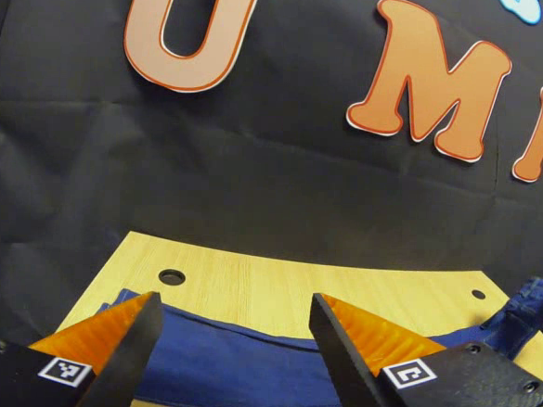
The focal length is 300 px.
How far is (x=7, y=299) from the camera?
1.626 feet

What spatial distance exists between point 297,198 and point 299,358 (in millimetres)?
368

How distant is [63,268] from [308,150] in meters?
0.662

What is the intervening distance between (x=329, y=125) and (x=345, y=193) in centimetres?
17.7

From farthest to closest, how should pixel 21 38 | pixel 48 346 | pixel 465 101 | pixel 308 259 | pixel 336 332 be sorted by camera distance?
pixel 308 259, pixel 465 101, pixel 21 38, pixel 336 332, pixel 48 346

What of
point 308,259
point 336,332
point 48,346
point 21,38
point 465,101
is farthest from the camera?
point 308,259

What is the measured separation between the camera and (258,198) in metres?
0.636

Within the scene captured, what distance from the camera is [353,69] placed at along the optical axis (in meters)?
0.483

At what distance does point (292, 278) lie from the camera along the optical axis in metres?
0.690

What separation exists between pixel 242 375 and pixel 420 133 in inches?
23.66

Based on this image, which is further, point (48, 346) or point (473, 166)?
point (473, 166)

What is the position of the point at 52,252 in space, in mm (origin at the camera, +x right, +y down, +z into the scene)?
(-519, 152, 567)

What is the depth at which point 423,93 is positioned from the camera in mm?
500

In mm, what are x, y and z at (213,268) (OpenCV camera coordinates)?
(-131, 171, 658)

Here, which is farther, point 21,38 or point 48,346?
point 21,38

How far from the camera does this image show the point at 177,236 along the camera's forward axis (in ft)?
2.274

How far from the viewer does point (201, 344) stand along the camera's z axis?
417 mm

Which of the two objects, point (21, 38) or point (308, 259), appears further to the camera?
point (308, 259)

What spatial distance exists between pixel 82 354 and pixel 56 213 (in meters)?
0.636

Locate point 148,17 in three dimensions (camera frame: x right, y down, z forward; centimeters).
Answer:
(-22.4, -39.5, 41.7)

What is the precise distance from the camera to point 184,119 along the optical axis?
20.83 inches

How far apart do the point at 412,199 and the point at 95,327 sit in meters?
0.689

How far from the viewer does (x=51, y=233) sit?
55.7 centimetres
